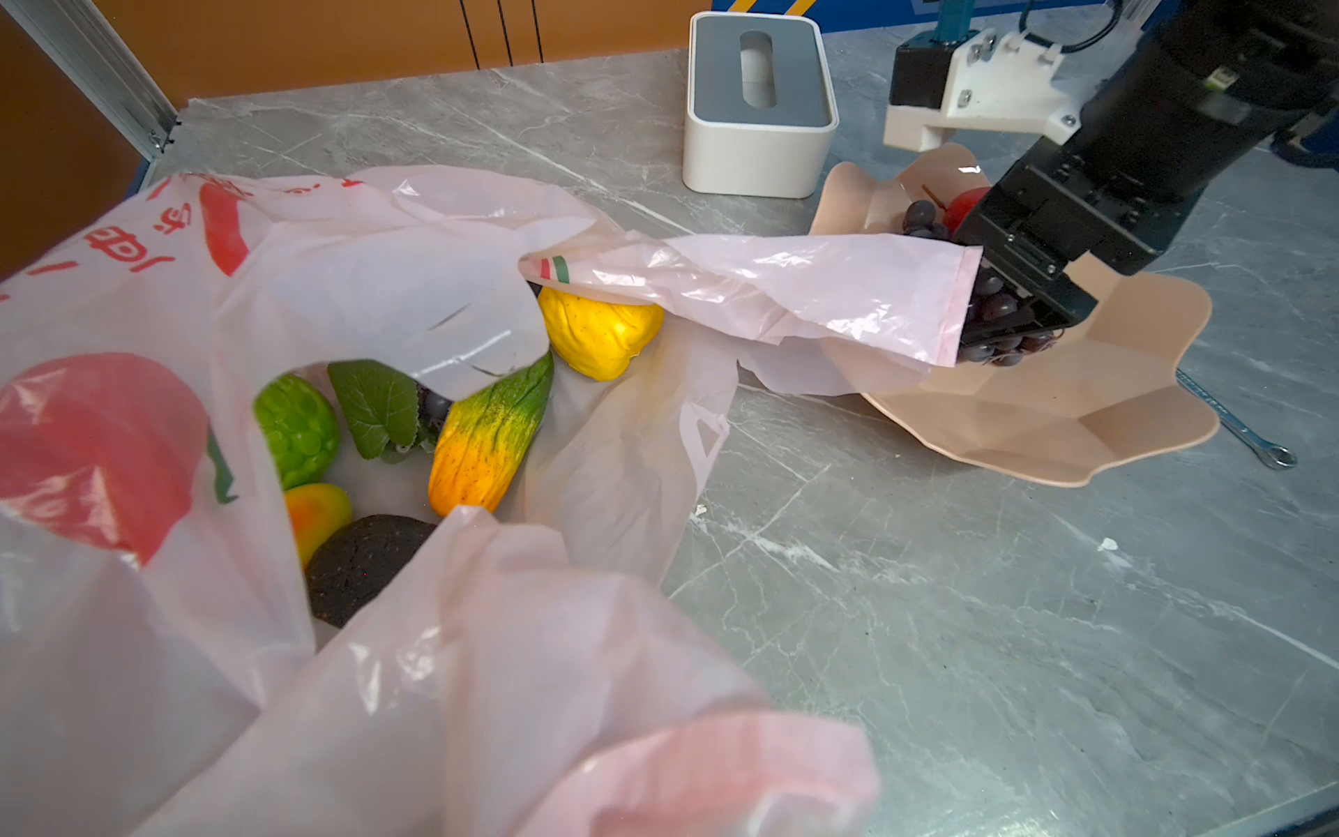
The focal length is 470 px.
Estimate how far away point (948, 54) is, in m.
0.23
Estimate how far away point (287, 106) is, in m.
0.47
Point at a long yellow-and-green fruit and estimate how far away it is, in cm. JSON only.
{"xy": [490, 428], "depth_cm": 26.2}
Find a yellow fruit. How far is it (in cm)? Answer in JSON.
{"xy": [602, 335], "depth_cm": 27.7}
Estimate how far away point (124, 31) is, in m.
0.44
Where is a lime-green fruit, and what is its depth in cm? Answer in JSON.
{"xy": [295, 413], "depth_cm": 26.4}
